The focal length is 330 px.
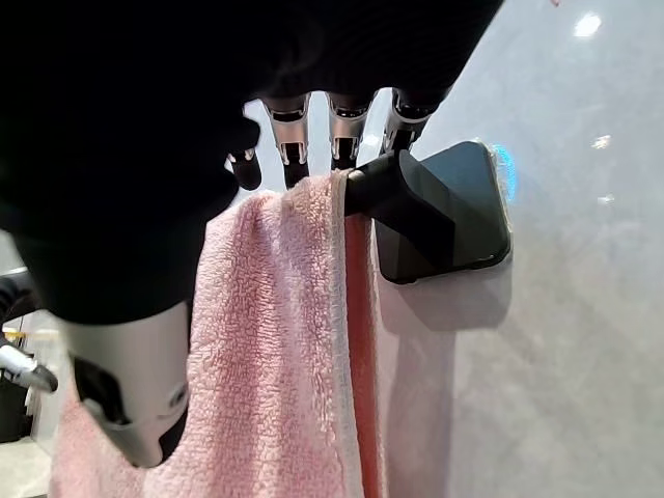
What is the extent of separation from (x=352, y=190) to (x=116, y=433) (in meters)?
0.11

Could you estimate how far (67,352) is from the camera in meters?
0.07

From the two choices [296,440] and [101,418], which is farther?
[296,440]

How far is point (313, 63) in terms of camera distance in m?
0.07

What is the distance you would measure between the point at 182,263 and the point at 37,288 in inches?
1.10

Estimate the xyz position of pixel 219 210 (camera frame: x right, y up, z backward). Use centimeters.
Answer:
(-2.0, 1.1, -6.8)

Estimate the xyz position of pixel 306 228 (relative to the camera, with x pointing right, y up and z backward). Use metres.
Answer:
(-0.004, 0.015, -0.135)

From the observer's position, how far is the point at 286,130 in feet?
0.47

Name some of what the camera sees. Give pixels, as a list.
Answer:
- towel (279,343)

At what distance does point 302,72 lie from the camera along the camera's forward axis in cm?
7.6

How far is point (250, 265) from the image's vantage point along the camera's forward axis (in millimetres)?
142

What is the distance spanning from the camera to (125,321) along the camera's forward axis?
61 mm

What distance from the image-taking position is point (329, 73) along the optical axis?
7.8 cm

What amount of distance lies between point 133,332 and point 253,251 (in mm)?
82

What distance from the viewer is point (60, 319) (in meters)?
0.06

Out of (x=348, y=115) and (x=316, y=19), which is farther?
(x=348, y=115)

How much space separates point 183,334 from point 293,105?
92mm

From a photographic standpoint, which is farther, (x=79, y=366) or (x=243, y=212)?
(x=243, y=212)
